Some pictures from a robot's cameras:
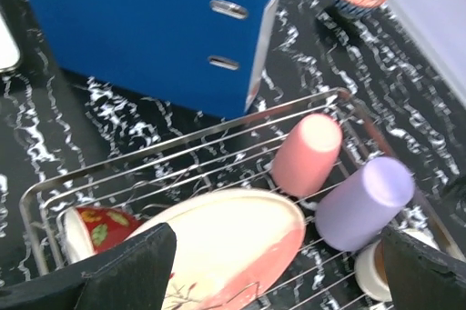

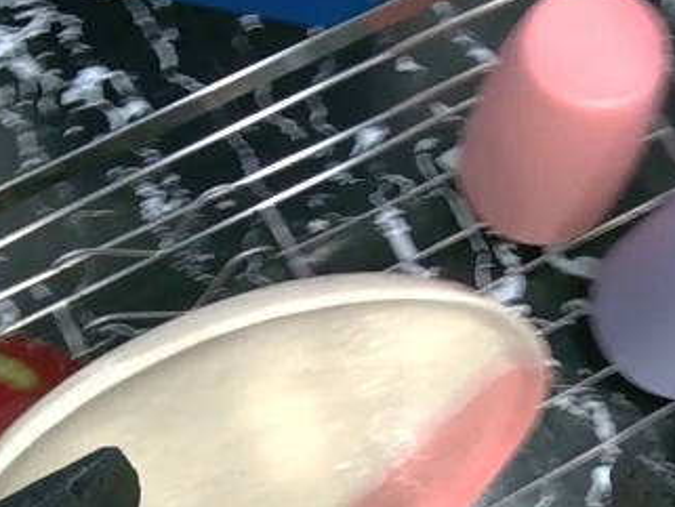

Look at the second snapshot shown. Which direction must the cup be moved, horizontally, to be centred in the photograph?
left

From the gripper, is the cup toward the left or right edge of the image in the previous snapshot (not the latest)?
right

